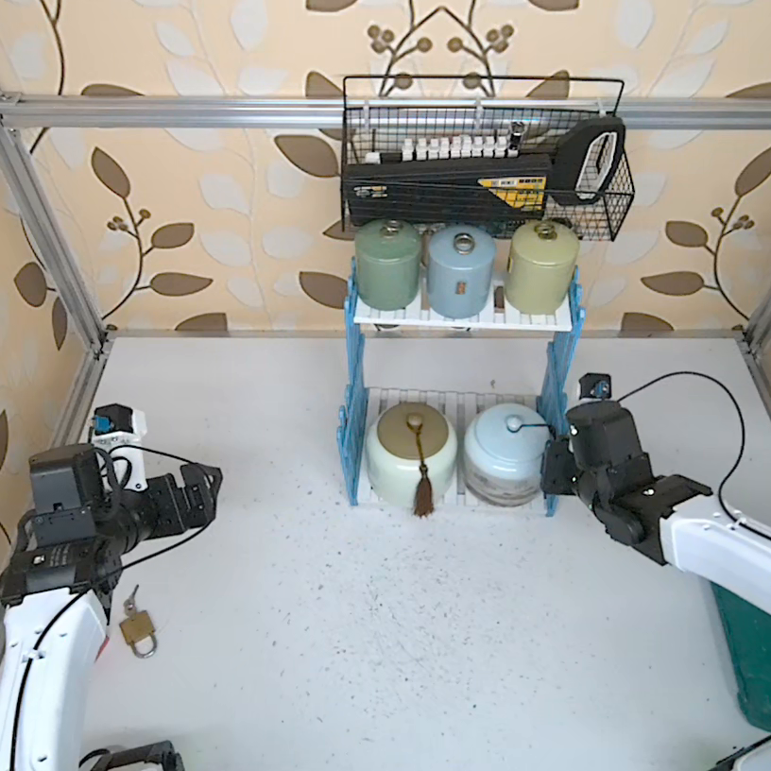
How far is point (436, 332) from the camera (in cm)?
127.8
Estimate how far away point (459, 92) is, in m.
0.929
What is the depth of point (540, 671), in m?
0.865
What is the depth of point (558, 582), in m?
0.945
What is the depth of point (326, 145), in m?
0.986
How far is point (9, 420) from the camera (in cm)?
102.2
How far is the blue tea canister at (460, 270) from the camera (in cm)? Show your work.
Endpoints: (425, 270), (494, 270)
Real size ~ 8.1 cm
Size in pixels = 494 - 425 = 69 px
Focal length ~ 700 px
Depth = focal length * real size / size in pixels = 700 * 8.1 / 69 = 82.2 cm
